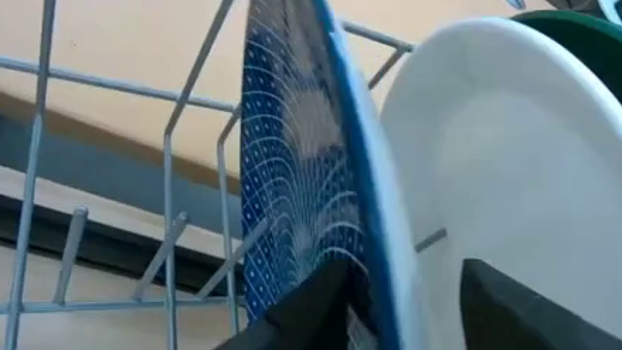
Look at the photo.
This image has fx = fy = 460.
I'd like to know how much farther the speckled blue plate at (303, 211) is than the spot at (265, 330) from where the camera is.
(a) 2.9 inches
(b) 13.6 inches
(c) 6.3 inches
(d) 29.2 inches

a

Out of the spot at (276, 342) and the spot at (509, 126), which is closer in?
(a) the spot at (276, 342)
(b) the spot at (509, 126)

a

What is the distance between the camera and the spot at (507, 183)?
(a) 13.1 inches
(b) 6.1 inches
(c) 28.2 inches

b

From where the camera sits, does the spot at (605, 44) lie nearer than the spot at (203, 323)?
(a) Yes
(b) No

a

